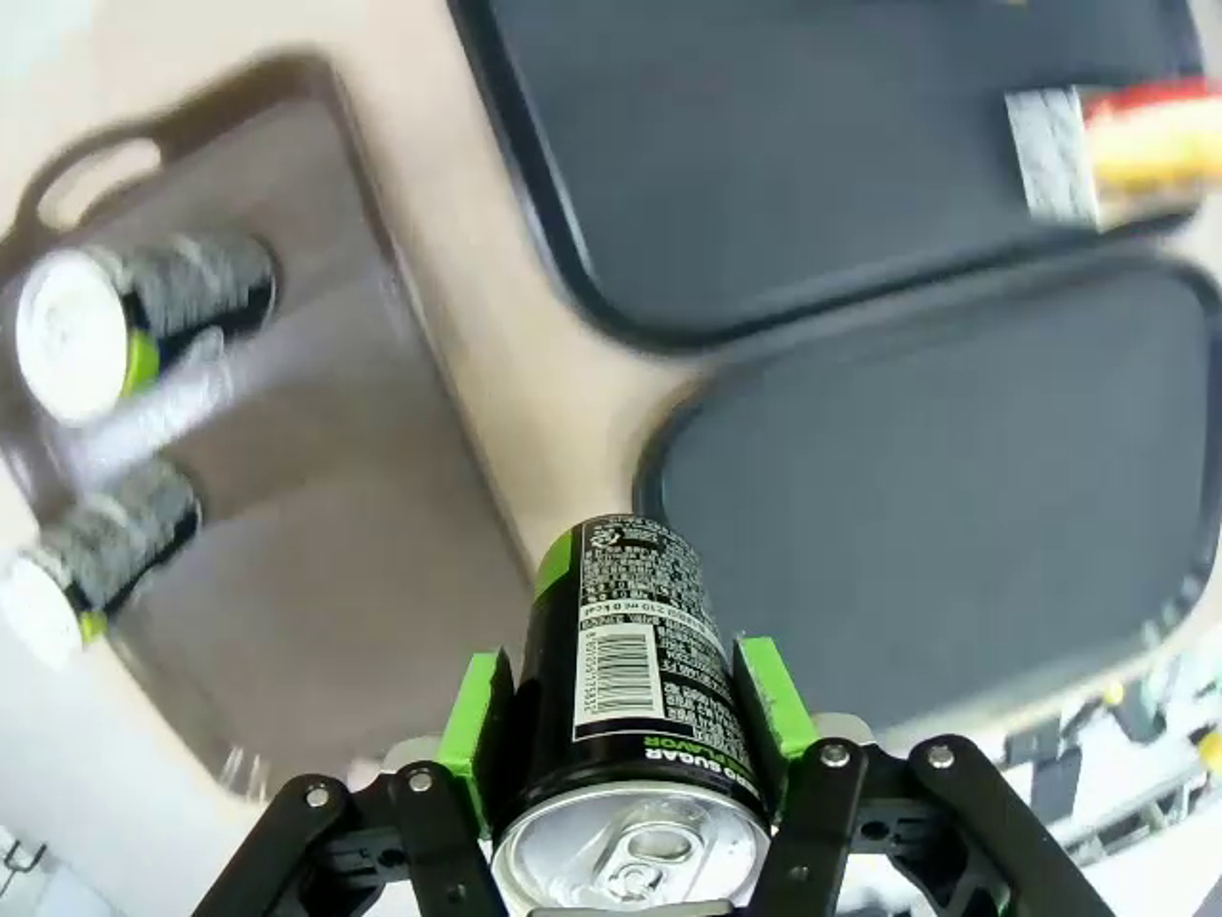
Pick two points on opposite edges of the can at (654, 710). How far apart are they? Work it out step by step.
Actual size: about 4.1 cm
Edges: (513, 715), (736, 708)
Size in the image = sqrt((736 - 513)^2 + (715 - 708)^2) = 223 px
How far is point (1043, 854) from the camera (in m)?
0.07
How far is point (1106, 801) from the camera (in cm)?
70.1
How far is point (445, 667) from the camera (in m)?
0.36
